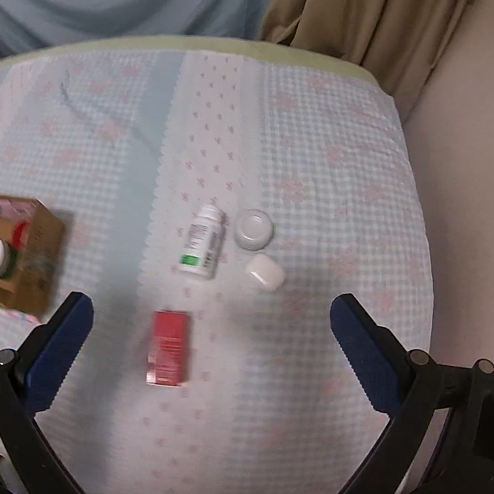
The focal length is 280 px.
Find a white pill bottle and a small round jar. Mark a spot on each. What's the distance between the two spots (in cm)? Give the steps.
White pill bottle: at (203, 241), depth ≈ 38.9 cm
Small round jar: at (253, 228), depth ≈ 39.9 cm
Gap across the image ≈ 7.3 cm
Depth gap = 39.9 − 38.9 = 1.0 cm
Distance = √(gap across the image² + depth gap²) = √(7.3² + 1.0²) = 7.4 cm
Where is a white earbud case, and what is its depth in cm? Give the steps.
Pixel: (265, 271)
Opposite edges: (252, 258), (280, 286)
Size in the image = √((280 − 252)² + (286 − 258)²) = 40 px
Real size ≈ 5.9 cm
Distance = focal length × real size ÷ size in the image = 280 × 5.9 ÷ 40 = 41.3 cm
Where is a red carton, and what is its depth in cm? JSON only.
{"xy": [169, 347], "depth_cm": 33.7}
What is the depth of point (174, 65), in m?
0.591
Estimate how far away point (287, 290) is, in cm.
39.8
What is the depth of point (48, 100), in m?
0.566
